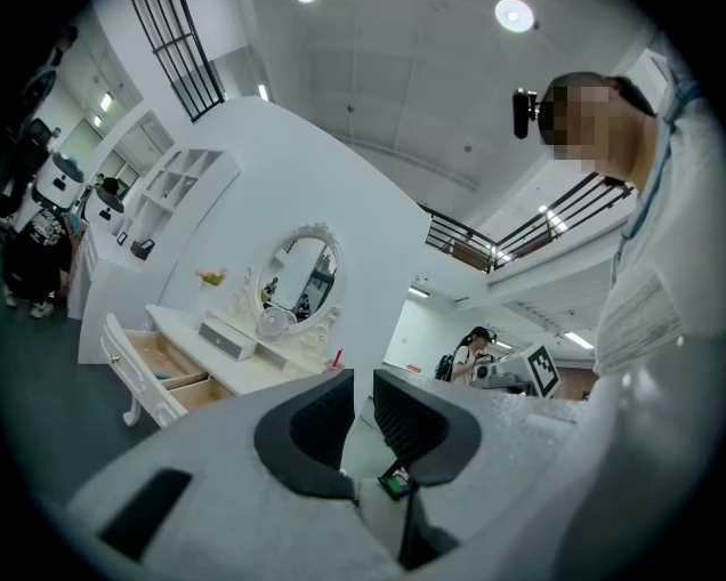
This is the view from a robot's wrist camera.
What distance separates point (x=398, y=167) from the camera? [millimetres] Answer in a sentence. That's 4505 mm.
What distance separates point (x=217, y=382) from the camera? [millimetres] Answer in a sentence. That's 475 mm.
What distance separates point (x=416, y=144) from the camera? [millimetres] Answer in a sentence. That's 3736 mm.
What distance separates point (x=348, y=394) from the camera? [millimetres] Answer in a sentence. That's 98 mm.
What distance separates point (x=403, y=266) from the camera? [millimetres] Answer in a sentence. That's 1066 mm.
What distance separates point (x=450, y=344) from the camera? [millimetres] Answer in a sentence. That's 3903 mm.
